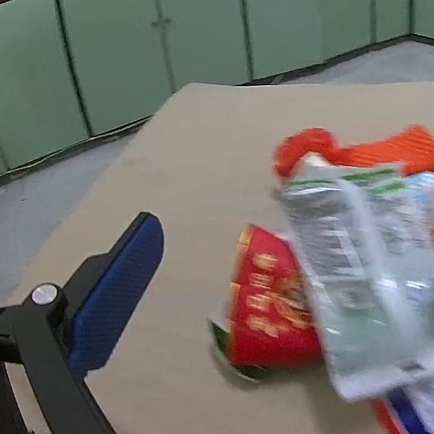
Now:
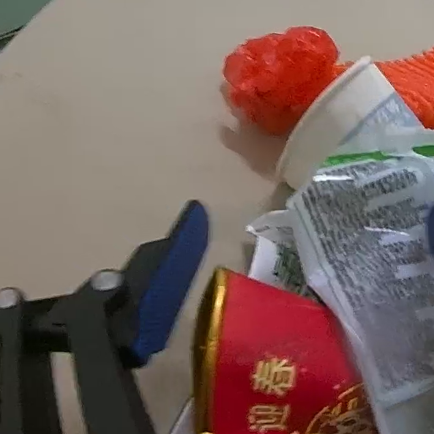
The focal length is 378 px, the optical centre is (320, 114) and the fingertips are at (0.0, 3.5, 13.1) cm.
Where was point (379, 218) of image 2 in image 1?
[318, 210]
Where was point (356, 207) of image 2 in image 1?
[306, 205]
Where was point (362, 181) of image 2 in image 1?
[313, 193]
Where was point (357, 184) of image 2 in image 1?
[311, 195]
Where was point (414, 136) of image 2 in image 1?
[342, 172]
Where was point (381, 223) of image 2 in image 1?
[320, 212]
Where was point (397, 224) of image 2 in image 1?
[327, 212]
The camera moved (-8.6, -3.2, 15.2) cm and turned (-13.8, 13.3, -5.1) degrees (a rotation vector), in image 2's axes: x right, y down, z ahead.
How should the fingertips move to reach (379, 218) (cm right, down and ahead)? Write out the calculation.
Same point in image 1: (318, 210)
Lens distortion: small
Corrected for the turn = (318, 210) rotated by (13.8, -13.3, 5.1) degrees = (225, 114)
Parallax in x = 225 - 379 = -154 px
Pixels from centre = 225 - 320 = -95 px
Depth = (focal length × move right - pixels from centre × move ahead) / parallax = (378 × (-8.6) - (-95) × 15.2) / (-154) = (-3250.8 - (-1444)) / (-154) = -1806.8 / (-154) = 11.7 cm
Right of the camera ≈ 1.9 cm
Down from the camera ≈ 3.4 cm
From the fingertips = (right, down, depth) - fingertips = (1.9, 3.4, 11.7) - (0.0, 3.5, 13.1) = (1.9, -0.1, -1.4) cm
Between the fingers? yes
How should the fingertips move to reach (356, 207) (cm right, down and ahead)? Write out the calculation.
Same point in image 1: (306, 205)
Lens distortion: small
Corrected for the turn = (306, 205) rotated by (13.8, -13.3, 5.1) degrees = (213, 108)
Parallax in x = 213 - 356 = -143 px
Pixels from centre = 213 - 320 = -107 px
Depth = (focal length × move right - pixels from centre × move ahead) / parallax = (378 × (-8.6) - (-107) × 15.2) / (-143) = (-3250.8 - (-1626.4)) / (-143) = -1624.4 / (-143) = 11.4 cm
Right of the camera = (x - centre x) × depth / focal length = (356 - 320) × 11.4 / 378 = 1.1 cm
Down from the camera = (y - centre y) × depth / focal length = (207 - 114) × 11.4 / 378 = 2.8 cm
From the fingertips = (right, down, depth) - fingertips = (1.1, 2.8, 11.4) - (0.0, 3.5, 13.1) = (1.1, -0.7, -1.7) cm
Between the fingers? maybe
